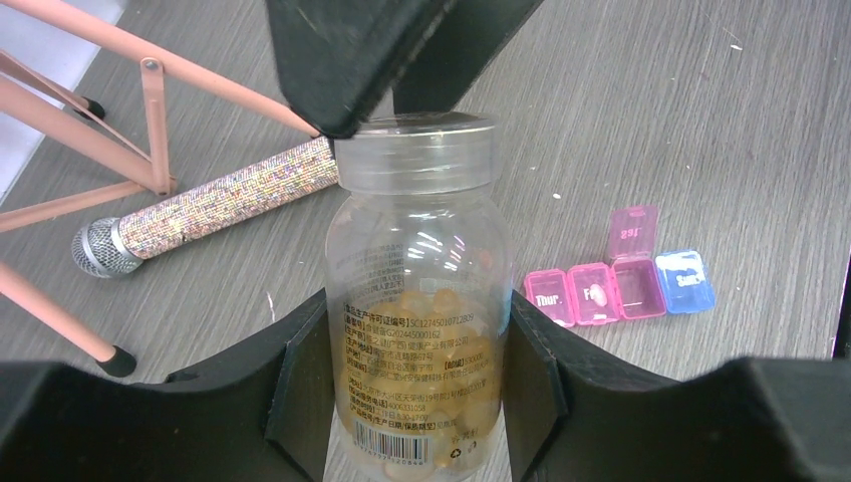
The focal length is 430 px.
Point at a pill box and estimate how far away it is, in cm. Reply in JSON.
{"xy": [686, 286], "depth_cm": 27.4}
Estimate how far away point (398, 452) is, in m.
0.11
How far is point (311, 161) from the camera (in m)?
0.34
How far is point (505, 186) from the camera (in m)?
0.34
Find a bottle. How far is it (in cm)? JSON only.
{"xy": [417, 246], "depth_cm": 9.3}
